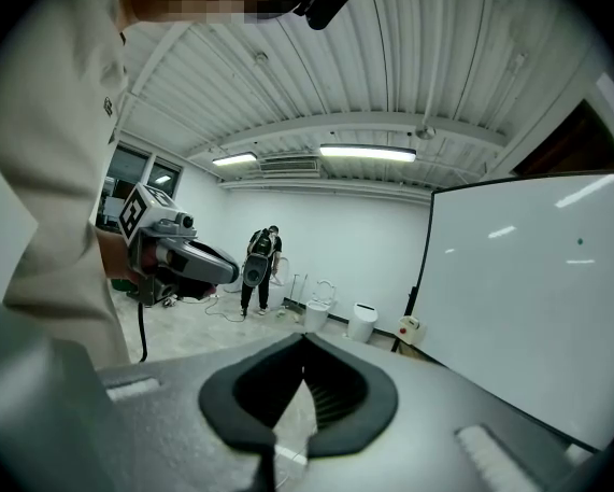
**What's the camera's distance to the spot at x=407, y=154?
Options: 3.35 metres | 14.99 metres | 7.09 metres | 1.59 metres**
1.59 metres

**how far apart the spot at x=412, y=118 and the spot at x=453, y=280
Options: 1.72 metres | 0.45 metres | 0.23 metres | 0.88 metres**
1.72 metres

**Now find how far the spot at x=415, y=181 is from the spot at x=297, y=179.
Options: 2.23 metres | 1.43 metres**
2.23 metres

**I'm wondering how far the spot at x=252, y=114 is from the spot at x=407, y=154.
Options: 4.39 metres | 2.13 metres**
2.13 metres

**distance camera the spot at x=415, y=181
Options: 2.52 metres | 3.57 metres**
2.52 metres

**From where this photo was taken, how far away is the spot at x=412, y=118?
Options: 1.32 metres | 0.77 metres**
1.32 metres

